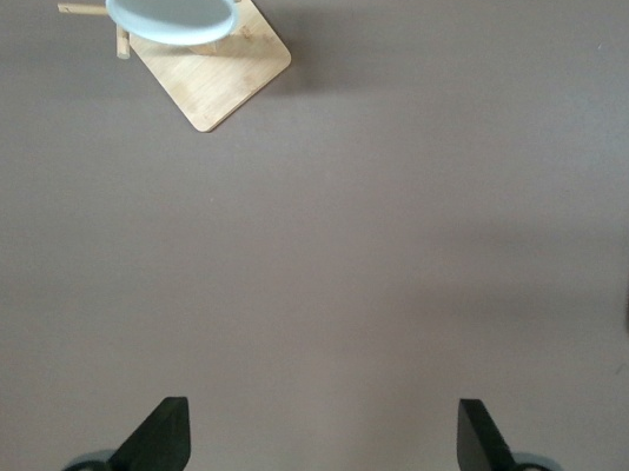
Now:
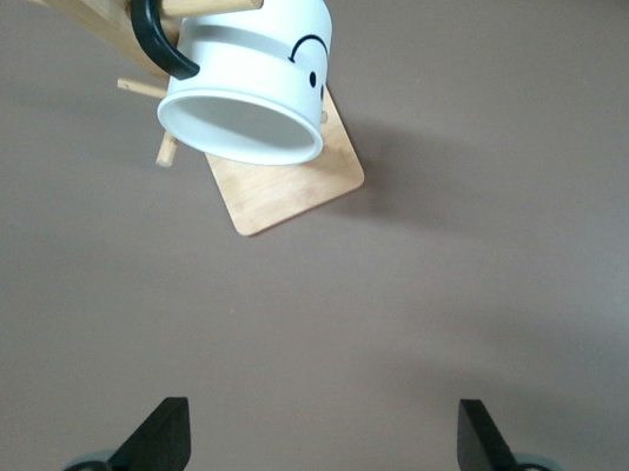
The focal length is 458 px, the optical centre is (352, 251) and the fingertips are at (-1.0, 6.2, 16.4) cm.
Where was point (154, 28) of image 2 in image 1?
out of view
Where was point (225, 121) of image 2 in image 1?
[160, 14]
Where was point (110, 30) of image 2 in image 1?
out of view
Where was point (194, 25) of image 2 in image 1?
out of view
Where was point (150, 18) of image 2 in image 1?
out of view
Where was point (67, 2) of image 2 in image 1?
out of view
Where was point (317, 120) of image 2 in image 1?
out of view
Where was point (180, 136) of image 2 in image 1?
[129, 28]
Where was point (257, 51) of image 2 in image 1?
out of view
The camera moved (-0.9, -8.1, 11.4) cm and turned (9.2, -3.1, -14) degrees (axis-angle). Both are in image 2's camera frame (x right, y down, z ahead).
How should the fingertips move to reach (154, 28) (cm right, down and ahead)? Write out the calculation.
Same point in image 1: out of view, so can't triangulate
Depth ≈ 20.8 cm
Right of the camera = (x - centre x) * depth / focal length = (154 - 352) * 20.8 / 458 = -9.0 cm
Down from the camera = (y - centre y) * depth / focal length = (28 - 251) * 20.8 / 458 = -10.1 cm
From the fingertips = (right, down, depth) - fingertips = (-9.0, -10.1, 20.8) - (-1.0, 6.2, 16.4) = (-8.0, -16.3, 4.4) cm
Between the fingers? no
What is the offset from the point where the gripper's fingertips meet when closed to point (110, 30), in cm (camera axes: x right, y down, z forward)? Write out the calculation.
Same point in image 1: out of view, so can't triangulate
Depth ≈ 22.3 cm
Right of the camera ≈ -11.9 cm
Down from the camera ≈ -10.9 cm
From the fingertips = (right, down, depth) - fingertips = (-11.9, -10.9, 22.3) - (-1.0, 6.2, 16.4) = (-10.9, -17.1, 5.9) cm
Between the fingers? no
